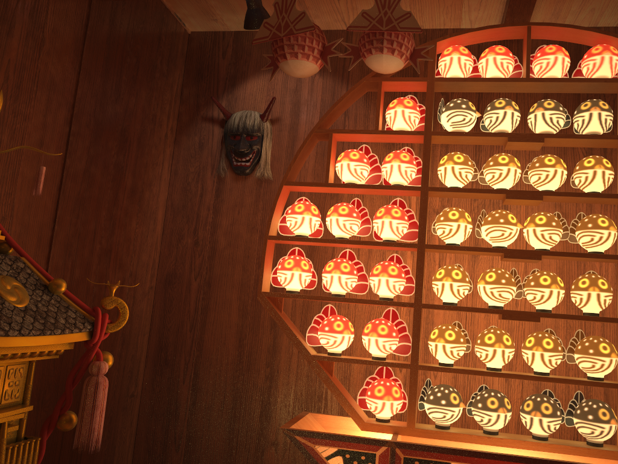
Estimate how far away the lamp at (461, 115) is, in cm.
211.1
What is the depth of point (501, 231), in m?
1.936
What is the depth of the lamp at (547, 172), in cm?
201.0
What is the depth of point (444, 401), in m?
1.865
